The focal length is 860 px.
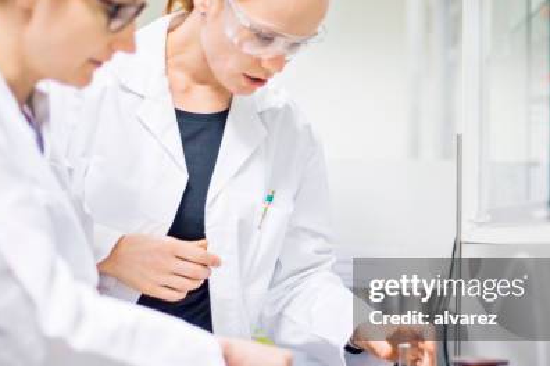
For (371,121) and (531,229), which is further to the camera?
(371,121)

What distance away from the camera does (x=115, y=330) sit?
2.81 feet

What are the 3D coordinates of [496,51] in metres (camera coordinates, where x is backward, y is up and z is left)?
(-1.61, 0.24, -0.41)

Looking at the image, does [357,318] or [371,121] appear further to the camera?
[371,121]

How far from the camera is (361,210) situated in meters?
2.21

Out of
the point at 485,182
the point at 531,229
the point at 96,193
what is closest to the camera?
the point at 531,229

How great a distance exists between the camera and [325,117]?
140 inches

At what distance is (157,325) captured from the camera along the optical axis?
90 cm

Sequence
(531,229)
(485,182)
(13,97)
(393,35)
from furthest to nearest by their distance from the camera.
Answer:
(393,35) > (485,182) > (531,229) > (13,97)

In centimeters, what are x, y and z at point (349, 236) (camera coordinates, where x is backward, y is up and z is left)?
(-220, -14, -19)

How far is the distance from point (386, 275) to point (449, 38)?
1.38m

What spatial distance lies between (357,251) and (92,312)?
4.51 ft

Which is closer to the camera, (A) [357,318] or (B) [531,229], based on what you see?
(B) [531,229]

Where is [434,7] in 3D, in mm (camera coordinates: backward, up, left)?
(-3246, 660, -598)

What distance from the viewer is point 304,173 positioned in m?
1.59

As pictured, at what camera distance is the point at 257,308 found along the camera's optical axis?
152 centimetres

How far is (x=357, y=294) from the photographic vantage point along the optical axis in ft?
6.08

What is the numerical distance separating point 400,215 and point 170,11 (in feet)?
2.92

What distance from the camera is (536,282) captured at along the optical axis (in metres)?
1.58

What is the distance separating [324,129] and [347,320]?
2.13 meters

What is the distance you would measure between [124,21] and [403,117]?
2.71 m

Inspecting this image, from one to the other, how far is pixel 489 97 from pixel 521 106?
109 millimetres

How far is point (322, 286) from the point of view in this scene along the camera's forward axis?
153 cm
